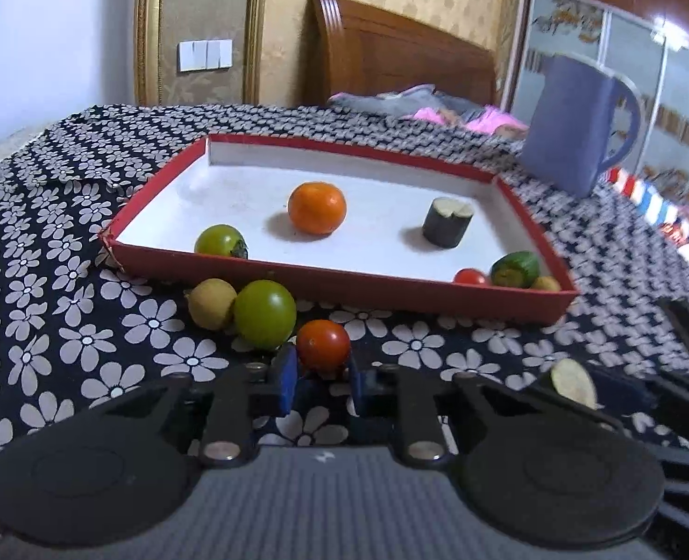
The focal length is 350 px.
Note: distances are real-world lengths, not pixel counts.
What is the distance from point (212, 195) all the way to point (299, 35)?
1080 mm

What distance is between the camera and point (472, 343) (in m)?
0.202

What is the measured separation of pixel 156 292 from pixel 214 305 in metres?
0.056

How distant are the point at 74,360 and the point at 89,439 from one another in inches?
4.66

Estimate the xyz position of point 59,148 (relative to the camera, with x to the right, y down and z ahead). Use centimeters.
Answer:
(-44.5, -20.3, 38.0)

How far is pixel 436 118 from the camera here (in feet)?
3.314

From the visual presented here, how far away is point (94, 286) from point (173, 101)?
0.872 m

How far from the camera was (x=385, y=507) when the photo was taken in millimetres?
50

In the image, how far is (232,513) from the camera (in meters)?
0.046

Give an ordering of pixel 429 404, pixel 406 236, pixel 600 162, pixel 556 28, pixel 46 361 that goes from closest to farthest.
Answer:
pixel 429 404
pixel 46 361
pixel 406 236
pixel 600 162
pixel 556 28

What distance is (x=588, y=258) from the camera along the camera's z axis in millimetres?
311

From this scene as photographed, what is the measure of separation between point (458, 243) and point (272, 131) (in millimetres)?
335

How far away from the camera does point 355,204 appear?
1.004 ft

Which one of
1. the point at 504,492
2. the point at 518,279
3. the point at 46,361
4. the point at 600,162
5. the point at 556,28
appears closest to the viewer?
the point at 504,492

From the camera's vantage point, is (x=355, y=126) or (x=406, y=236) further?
(x=355, y=126)

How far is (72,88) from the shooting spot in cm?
61.4

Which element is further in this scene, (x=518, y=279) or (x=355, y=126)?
(x=355, y=126)

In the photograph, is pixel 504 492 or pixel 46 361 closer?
pixel 504 492

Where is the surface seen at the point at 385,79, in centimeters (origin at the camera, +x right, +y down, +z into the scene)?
(18.4, -85.0, 130.2)

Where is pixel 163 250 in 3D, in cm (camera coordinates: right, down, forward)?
(-10.2, -1.6, 17.8)

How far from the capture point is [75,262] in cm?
19.9

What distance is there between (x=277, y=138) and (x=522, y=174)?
395 millimetres

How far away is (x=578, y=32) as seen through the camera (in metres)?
2.077
